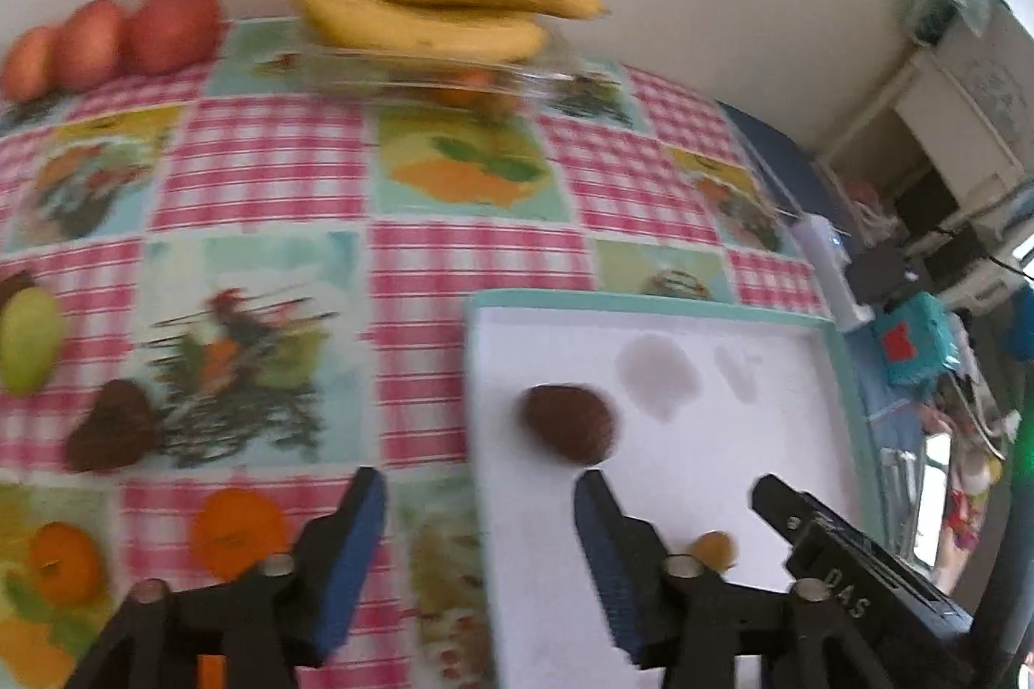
Prompt: If a waterline drawn on the image rose steadily from its bottom edge, which of the dark brown fruit at <571, 419> or the orange fruit at <238, 527> would it reach first?
Response: The orange fruit

Prompt: If this photo were flipped left-to-right, would the orange fruit at <238, 527> be to the right or left of the dark brown fruit at <571, 419>?
Response: Right

Prompt: Sweeping the dark brown fruit at <571, 419> farther from the orange fruit at <238, 527>: fingers go on which side of the dark brown fruit at <571, 419>, right or left, in the camera view?
Response: Left

